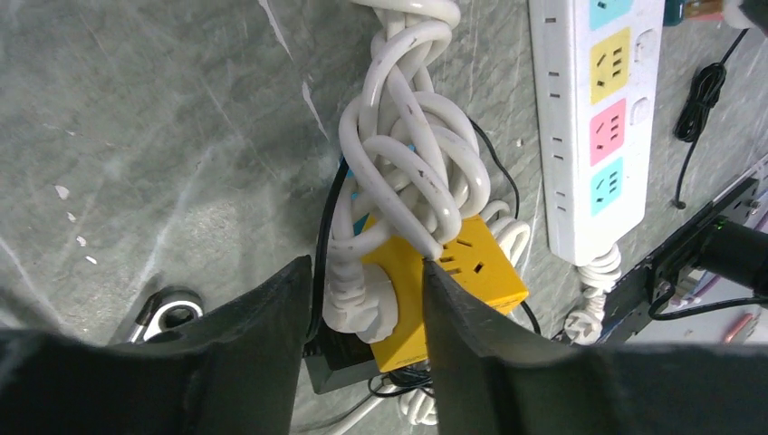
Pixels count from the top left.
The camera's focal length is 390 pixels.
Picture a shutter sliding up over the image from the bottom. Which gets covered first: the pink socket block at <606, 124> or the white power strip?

The pink socket block

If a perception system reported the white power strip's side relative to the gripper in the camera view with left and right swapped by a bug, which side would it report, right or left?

Left

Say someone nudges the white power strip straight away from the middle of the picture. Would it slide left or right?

Right

